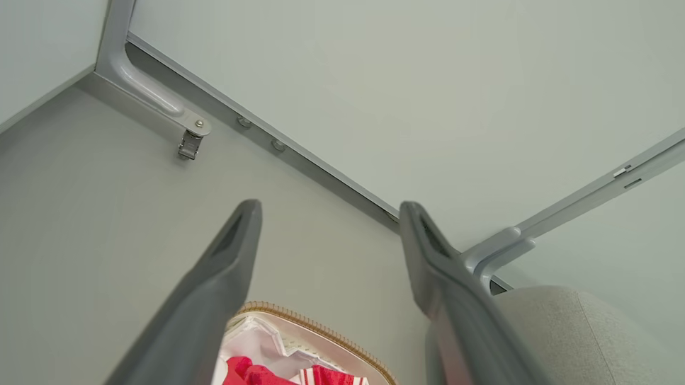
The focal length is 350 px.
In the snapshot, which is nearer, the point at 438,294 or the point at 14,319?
the point at 438,294

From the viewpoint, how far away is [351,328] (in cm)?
67.5

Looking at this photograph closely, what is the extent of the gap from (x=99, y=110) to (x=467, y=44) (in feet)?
2.148

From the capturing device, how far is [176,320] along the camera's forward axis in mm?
65

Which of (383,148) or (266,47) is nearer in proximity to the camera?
(266,47)

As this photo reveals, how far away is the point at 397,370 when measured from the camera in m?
0.690

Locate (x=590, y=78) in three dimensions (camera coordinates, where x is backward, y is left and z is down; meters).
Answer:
(-0.615, -0.431, -0.198)

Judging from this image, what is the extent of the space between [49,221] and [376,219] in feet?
2.278

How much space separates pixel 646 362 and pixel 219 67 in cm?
89.0

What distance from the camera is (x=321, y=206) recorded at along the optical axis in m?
0.823

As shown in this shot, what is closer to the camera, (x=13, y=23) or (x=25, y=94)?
(x=13, y=23)

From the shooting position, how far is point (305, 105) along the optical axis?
69.9 cm

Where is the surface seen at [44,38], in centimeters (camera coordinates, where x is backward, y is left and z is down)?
(-38.1, 35.5, -18.5)

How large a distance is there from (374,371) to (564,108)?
57.3 cm

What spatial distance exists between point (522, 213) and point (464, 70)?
40.0 cm

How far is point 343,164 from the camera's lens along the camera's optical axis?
31.08 inches

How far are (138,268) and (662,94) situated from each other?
0.920m

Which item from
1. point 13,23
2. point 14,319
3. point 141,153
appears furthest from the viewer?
point 141,153

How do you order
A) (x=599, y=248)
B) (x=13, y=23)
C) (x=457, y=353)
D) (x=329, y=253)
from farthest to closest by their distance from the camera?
(x=599, y=248) > (x=329, y=253) > (x=13, y=23) > (x=457, y=353)

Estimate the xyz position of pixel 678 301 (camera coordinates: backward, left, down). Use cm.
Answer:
(-99.7, -95.9, 31.1)

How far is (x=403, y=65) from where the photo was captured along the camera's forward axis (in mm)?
628

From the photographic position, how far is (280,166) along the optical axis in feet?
2.660

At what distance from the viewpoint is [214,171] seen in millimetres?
681
